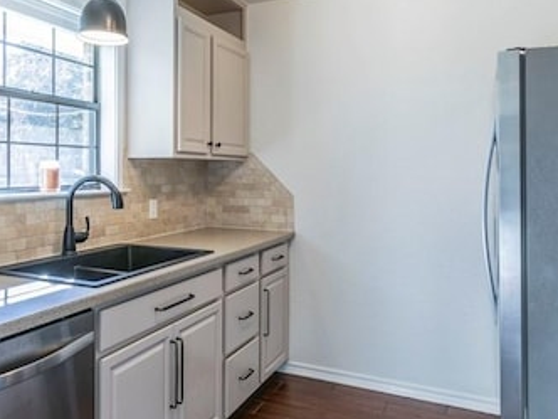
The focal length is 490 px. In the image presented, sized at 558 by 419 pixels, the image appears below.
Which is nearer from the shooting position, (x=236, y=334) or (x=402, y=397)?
(x=236, y=334)

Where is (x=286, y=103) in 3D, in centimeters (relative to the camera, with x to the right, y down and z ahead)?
(4, -71, 327)

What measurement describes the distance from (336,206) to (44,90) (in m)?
1.87

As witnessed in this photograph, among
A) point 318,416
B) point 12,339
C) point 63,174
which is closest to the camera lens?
point 12,339

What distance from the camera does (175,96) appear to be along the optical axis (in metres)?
2.54

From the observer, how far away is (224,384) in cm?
247

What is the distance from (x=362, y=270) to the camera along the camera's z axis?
3.18m

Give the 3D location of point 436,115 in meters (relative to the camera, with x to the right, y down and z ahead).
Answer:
(0.89, -0.56, 2.98)

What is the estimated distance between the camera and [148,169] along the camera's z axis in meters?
2.82

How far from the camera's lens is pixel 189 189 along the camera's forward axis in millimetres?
3255

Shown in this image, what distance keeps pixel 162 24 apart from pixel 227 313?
5.06 ft

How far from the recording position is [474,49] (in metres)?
2.88

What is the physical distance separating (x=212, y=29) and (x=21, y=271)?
5.84ft

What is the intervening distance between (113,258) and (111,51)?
1.11 m

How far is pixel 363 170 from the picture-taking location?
3141mm

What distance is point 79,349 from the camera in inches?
58.5

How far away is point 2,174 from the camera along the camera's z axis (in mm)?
1962

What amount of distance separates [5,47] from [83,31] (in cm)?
40

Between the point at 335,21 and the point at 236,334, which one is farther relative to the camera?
the point at 335,21

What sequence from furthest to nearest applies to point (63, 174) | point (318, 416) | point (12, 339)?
point (318, 416) > point (63, 174) > point (12, 339)

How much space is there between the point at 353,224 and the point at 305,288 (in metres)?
0.53

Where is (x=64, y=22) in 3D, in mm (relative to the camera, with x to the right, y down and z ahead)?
(-1038, -903, 2194)
